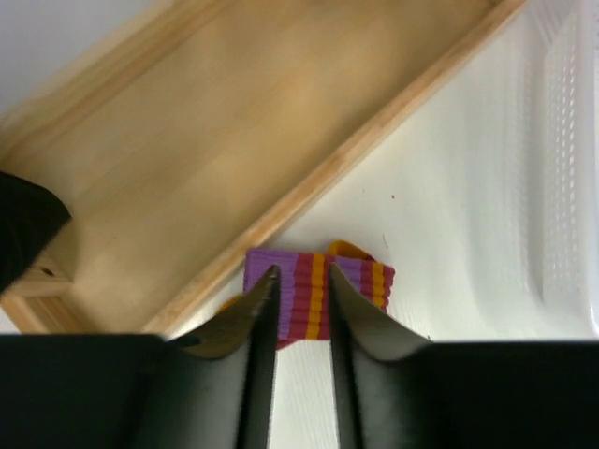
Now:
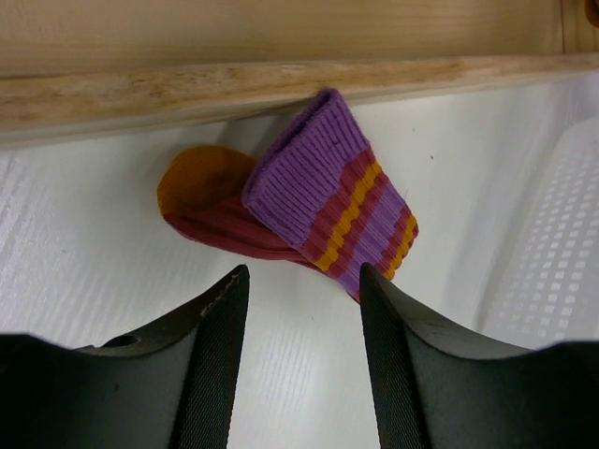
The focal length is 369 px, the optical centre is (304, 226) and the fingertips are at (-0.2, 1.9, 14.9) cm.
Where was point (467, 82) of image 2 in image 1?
[356, 156]
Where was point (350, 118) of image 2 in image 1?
[270, 254]
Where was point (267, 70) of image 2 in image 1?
[212, 266]
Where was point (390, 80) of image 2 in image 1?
[288, 210]
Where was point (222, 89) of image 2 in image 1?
[197, 292]
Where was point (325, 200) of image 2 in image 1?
[291, 302]
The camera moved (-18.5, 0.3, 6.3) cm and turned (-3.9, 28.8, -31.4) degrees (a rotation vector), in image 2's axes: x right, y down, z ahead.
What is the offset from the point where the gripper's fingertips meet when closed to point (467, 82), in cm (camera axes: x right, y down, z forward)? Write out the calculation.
In image 1: (356, 156)
Lens distortion: small
Corrected for the turn = (356, 156) rotated by (3.9, -28.8, 31.4) degrees = (212, 115)
Shift in x = 212 - 467 = -255 px
Pixels from centre = 212 - 304 = -92 px
Depth = (focal length * move right - pixels from centre * move ahead) / shift = (369 * (-18.5) - (-92) * 6.3) / (-255) = (-6826.5 - (-579.6)) / (-255) = -6246.9 / (-255) = 24.5 cm
Right of the camera = (x - centre x) * depth / focal length = (467 - 304) * 24.5 / 369 = 10.8 cm
Down from the camera = (y - centre y) * depth / focal length = (82 - 226) * 24.5 / 369 = -9.6 cm
Offset = (right, down, depth) - fingertips = (10.8, -9.6, 24.5) - (-0.2, 1.9, 14.9) = (11.0, -11.5, 9.6) cm
Between the fingers? no
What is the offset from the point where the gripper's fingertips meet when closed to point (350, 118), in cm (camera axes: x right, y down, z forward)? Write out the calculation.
In image 1: (270, 254)
Lens distortion: small
Corrected for the turn = (270, 254) rotated by (3.9, -28.8, 31.4) degrees = (61, 149)
Shift in x = 61 - 350 = -289 px
Pixels from centre = 61 - 304 = -243 px
Depth = (focal length * move right - pixels from centre * move ahead) / shift = (369 * (-18.5) - (-243) * 6.3) / (-289) = (-6826.5 - (-1530.9)) / (-289) = -5295.6 / (-289) = 18.3 cm
Right of the camera = (x - centre x) * depth / focal length = (350 - 304) * 18.3 / 369 = 2.3 cm
Down from the camera = (y - centre y) * depth / focal length = (118 - 226) * 18.3 / 369 = -5.4 cm
Offset = (right, down, depth) - fingertips = (2.3, -5.4, 18.3) - (-0.2, 1.9, 14.9) = (2.5, -7.3, 3.4) cm
Between the fingers? no
